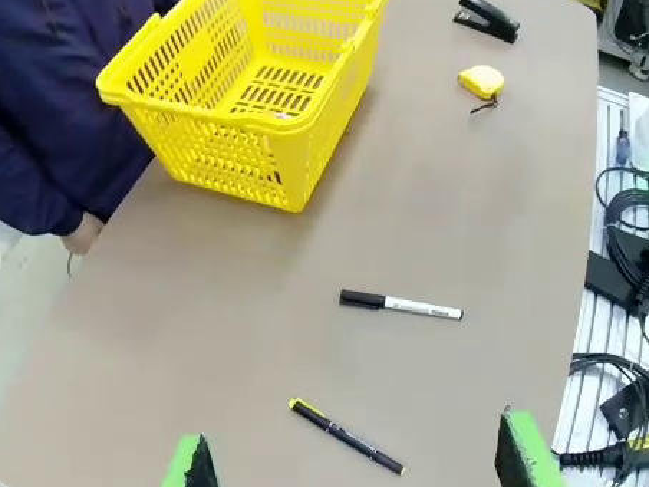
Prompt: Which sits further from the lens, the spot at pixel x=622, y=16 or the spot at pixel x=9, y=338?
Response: The spot at pixel x=622, y=16.

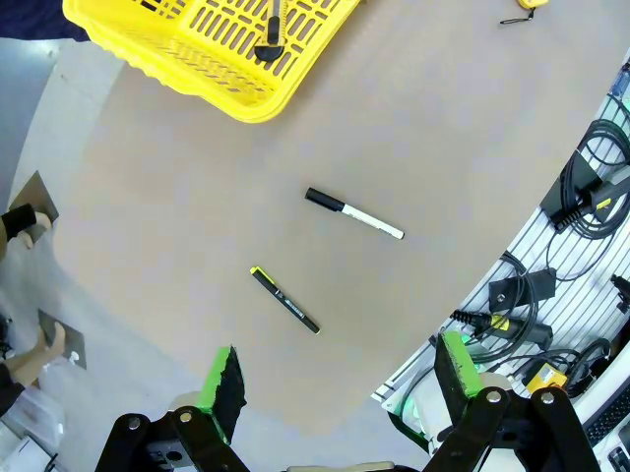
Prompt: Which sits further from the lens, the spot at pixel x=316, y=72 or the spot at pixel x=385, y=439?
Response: The spot at pixel x=385, y=439.

